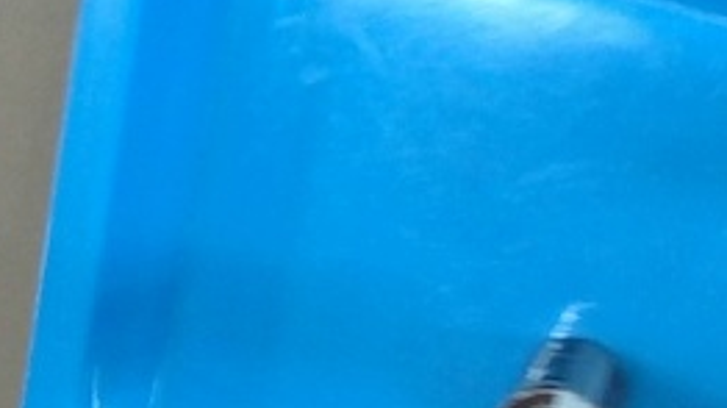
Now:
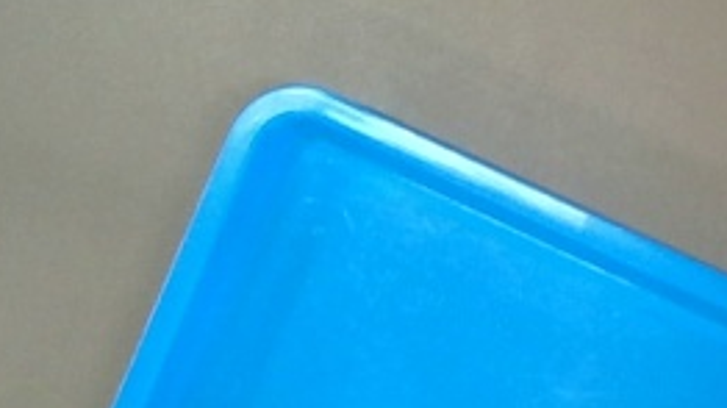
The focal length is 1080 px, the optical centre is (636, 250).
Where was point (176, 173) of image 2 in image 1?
[35, 10]
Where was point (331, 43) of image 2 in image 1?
out of view
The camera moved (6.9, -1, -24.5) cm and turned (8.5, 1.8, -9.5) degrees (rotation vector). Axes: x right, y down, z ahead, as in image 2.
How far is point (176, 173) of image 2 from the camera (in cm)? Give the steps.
Match in image 1: (35, 10)
Lens distortion: small
With the camera's turn undone = (35, 10) rotated by (-8.5, -1.8, 9.5) degrees = (42, 74)
Shift in x = 42 - 176 = -134 px
Pixels from centre = 42 - 636 = -594 px
Depth = (focal length * move right - pixels from centre * move ahead) / shift = (1080 * 6.9 - (-594) * (-24.5)) / (-134) = (7452 - 14553) / (-134) = -7101 / (-134) = 53.0 cm
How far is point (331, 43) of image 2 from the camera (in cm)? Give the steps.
Match in image 1: out of view, so can't triangulate
Depth by eye ≈ 52.6 cm
